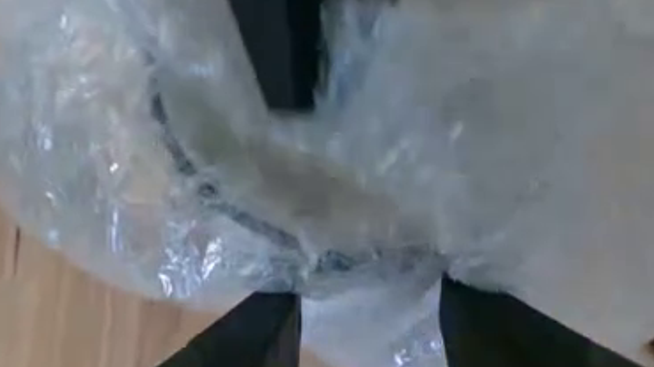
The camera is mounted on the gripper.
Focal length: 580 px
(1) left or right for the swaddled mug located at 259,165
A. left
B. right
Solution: A.
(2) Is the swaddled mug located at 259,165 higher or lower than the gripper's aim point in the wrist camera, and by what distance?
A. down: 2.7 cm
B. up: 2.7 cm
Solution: B.
